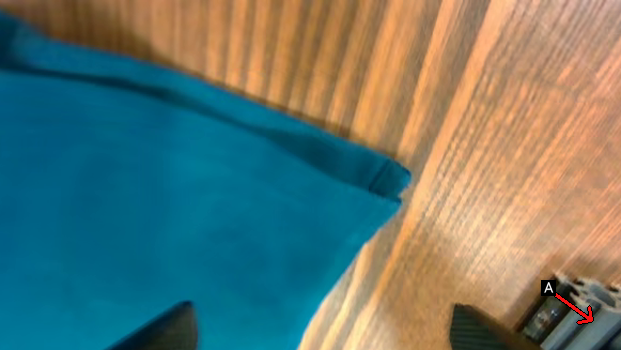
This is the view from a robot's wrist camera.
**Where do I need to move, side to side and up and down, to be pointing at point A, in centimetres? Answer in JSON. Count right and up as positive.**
{"right_cm": 12.2, "up_cm": -5.0}

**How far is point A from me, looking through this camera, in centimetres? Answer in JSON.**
{"value_cm": 16.1}

